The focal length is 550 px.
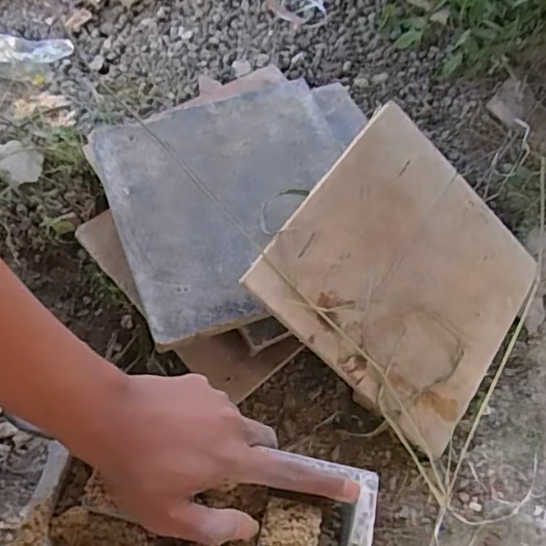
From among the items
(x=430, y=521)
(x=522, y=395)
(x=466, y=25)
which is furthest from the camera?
(x=466, y=25)

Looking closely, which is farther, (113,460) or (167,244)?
(167,244)

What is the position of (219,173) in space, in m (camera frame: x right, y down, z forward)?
(-0.054, -0.102, 0.565)

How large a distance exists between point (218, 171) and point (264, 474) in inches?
12.48

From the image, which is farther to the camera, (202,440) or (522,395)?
(522,395)

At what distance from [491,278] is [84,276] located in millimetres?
427

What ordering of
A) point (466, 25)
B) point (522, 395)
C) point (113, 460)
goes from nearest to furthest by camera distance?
1. point (113, 460)
2. point (522, 395)
3. point (466, 25)

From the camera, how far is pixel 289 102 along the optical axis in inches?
23.90

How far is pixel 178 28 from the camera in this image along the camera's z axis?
0.730 metres

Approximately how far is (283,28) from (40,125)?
33.5 centimetres

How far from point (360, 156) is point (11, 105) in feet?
1.417

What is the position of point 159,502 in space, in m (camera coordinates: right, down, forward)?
(-0.072, 0.146, 0.346)

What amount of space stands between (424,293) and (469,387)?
0.343ft

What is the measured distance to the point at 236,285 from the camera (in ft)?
1.676

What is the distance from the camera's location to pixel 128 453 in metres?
0.342

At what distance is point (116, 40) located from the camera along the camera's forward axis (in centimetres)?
72.6

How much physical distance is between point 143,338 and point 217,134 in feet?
0.745

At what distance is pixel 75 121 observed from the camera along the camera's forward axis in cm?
65.7

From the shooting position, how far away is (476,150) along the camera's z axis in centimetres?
68.5

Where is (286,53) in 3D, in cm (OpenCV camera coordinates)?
(1.7, -28.3, 71.1)

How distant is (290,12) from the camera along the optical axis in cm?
74.5

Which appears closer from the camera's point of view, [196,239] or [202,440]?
[202,440]

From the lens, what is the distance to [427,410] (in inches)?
20.30
